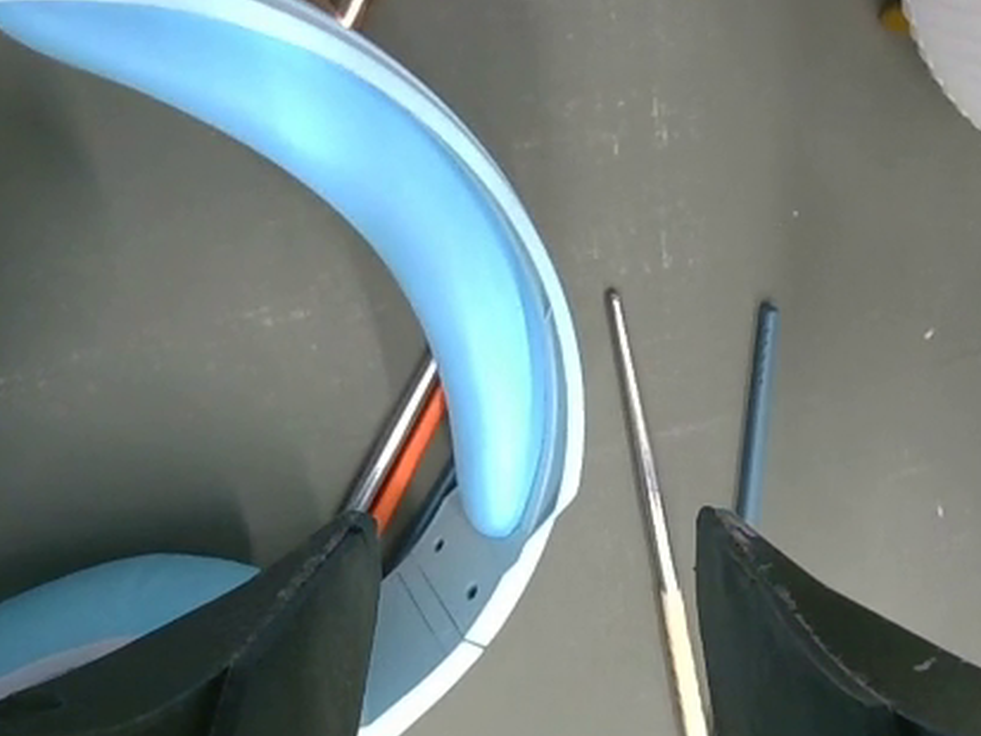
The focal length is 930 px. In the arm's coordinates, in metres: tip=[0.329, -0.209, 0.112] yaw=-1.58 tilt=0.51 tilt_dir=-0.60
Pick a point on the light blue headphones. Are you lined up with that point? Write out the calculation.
Light blue headphones: pixel (169, 24)
Where the gripper would land: (451, 381)
Offset right in the picture ≈ -0.046 m
Offset up in the picture ≈ 0.075 m
Picture right, in the arm's axes = (cos(yaw), sin(yaw)) = (cos(-1.58), sin(-1.58)) = (-0.009, -1.000)
Picture up, in the arm's axes = (-sin(yaw), cos(yaw)) = (1.000, -0.009)
Move = offset right * picture right + offset up * picture up = -0.046 * (-0.009, -1.000) + 0.075 * (1.000, -0.009) = (0.075, 0.045) m
New position = tip + move = (0.329, -0.209) + (0.075, 0.045) = (0.404, -0.164) m
Distance to move = sqrt(0.075^2 + 0.045^2) = 0.087 m
Lined up (within 0.02 m)? 0.087 >= 0.02, so no
